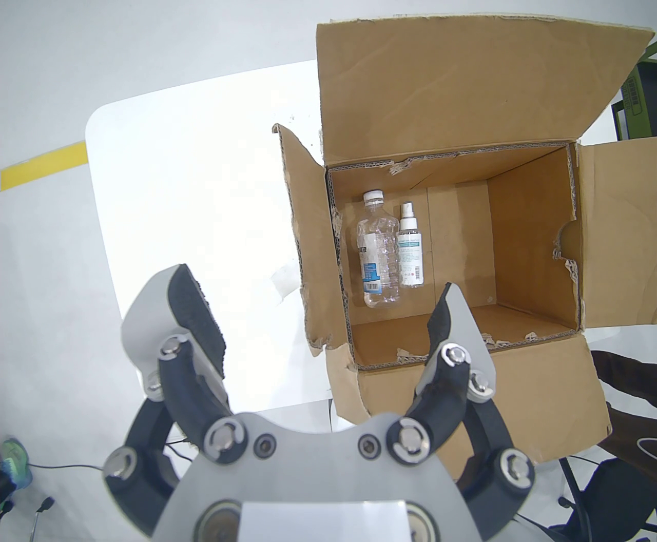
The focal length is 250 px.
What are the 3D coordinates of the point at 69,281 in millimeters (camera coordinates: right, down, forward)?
(-1101, 37, 1013)

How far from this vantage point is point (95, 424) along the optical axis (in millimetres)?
1056

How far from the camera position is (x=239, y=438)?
6.1 centimetres

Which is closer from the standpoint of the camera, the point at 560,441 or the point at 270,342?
the point at 560,441

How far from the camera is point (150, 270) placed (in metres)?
0.43

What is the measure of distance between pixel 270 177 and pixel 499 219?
1.314ft

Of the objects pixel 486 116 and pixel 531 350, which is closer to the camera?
pixel 486 116

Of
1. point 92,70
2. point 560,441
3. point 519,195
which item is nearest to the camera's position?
point 560,441

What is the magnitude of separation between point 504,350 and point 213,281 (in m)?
0.44

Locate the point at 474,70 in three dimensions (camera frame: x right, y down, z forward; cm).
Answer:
(12.4, -16.3, 18.4)

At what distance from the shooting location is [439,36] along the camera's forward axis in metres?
0.16

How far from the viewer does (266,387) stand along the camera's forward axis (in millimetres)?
448

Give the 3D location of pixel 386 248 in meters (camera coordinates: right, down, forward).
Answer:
(0.103, -0.039, 0.383)

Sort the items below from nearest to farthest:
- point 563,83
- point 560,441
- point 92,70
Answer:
point 563,83
point 560,441
point 92,70

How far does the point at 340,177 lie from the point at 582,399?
0.39 metres

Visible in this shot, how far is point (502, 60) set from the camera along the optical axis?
17.7 cm

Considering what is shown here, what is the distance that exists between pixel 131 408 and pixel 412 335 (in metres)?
1.32

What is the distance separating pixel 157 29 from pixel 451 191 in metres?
1.36

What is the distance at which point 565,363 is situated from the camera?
27.3 centimetres

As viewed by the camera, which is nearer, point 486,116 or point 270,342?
point 486,116

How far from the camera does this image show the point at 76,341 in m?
1.03

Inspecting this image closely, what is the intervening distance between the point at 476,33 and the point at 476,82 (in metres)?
0.04

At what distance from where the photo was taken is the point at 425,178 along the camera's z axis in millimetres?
358
